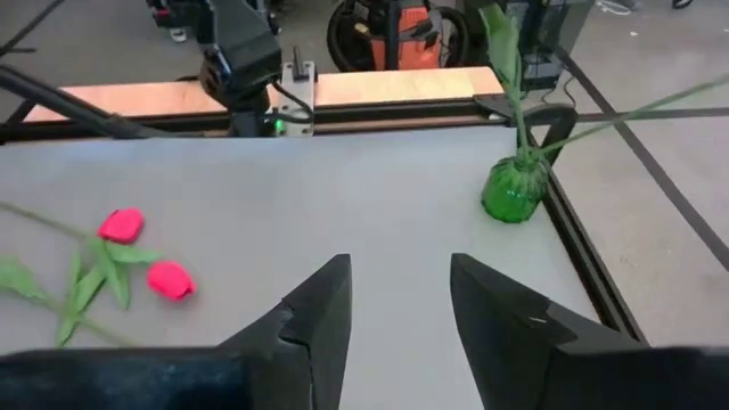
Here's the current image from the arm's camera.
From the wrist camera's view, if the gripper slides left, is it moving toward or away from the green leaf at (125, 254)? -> Toward
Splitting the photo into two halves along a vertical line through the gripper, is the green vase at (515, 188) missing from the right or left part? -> Left
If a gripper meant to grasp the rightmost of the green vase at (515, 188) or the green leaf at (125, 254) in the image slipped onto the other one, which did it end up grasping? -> The green leaf
